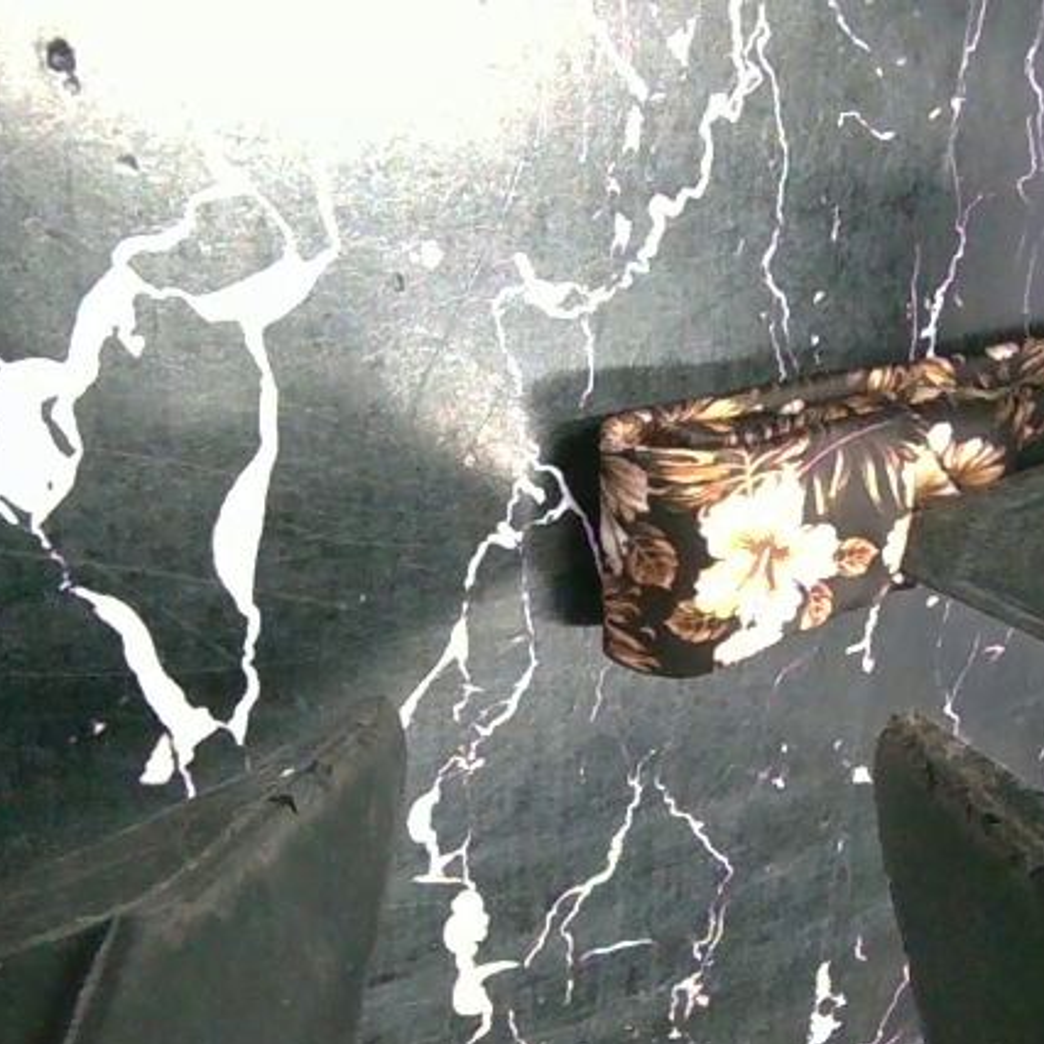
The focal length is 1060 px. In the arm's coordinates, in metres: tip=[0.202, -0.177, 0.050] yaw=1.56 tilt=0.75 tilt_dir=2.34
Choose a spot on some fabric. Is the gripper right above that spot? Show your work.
Fabric: pixel (768, 484)
Going straight down, the gripper lands at: (511, 632)
Error right in the image: about 0.034 m
Error up in the image: about 0.027 m
Image right, in the arm's axes = (cos(yaw), sin(yaw)) = (cos(1.56), sin(1.56)) = (0.011, 1.000)
Image up, in the arm's axes = (-sin(yaw), cos(yaw)) = (-1.000, 0.011)
Move = error right * image right + error up * image up = 0.034 * (0.011, 1.000) + 0.027 * (-1.000, 0.011) = (-0.027, 0.034) m
Goal = tip + move = (0.202, -0.177) + (-0.027, 0.034) = (0.175, -0.143) m
Distance to move = sqrt((-0.027)^2 + 0.034^2) = 0.043 m
Lined up (within 0.02 m)? 0.043 >= 0.02, so no
